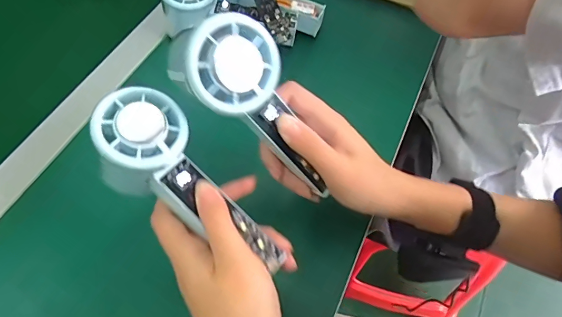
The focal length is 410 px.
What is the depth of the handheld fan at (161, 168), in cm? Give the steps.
Opposite edges: (135, 87), (271, 274)
Physical span ≈ 15.5 cm
Apparent span = sqrt((271 - 135)^2 + (274 - 87)^2) = 231 px
Depth = focal length * physical span / apparent span = 410 * 15.5 / 231 = 27.5 cm
